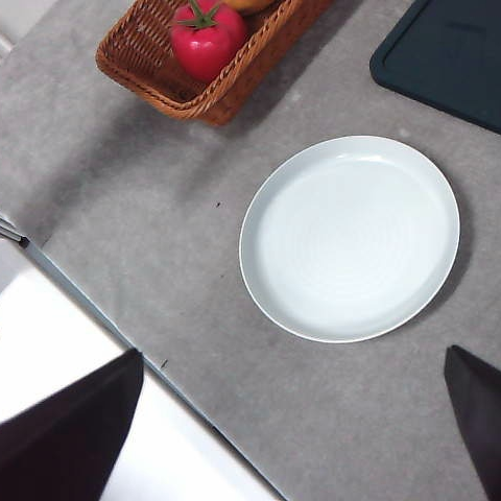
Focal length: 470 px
Which direction should the gripper move sideways to give the shallow white plate @ (350, 237) a wide berth?
Options: left | right
=> left
From the tomato @ (208, 33), is the gripper toward the left or right edge of the image?
Options: left | right
=> right
Judging by the image, which way, down or up, should the tomato @ (208, 33) go to reach the shallow white plate @ (350, 237)?
Options: up | down
=> down
